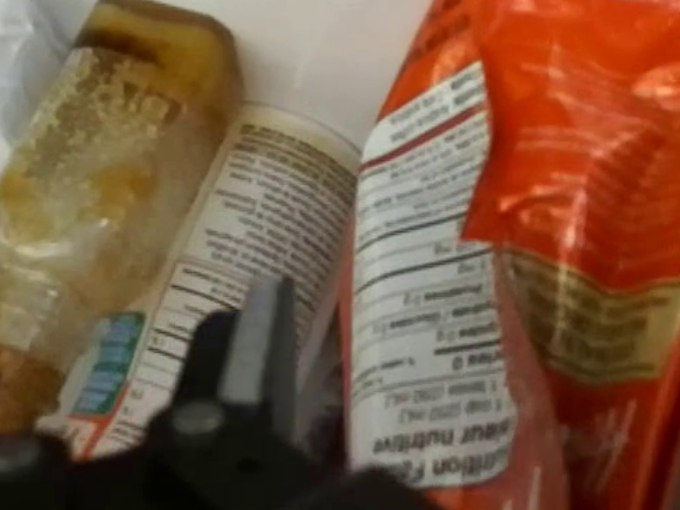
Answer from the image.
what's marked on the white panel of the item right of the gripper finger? upside-down nutrition facts text
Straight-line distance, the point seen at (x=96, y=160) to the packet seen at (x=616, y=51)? 142 mm.
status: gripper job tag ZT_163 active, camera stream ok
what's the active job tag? ZT_163
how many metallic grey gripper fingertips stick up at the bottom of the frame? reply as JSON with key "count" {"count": 1}
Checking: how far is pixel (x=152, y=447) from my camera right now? 115 mm.
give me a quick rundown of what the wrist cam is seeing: Several food-type packages sit close together against a pale background, and most of the printed text looks upside down. There's a clear container with yellow-brown residue on the left, a white printed container next to it, and shiny red-orange packaging on the right. A dark gripper pokes in from the bottom, and the image is a bit blurry.
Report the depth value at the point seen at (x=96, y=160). 259 mm.
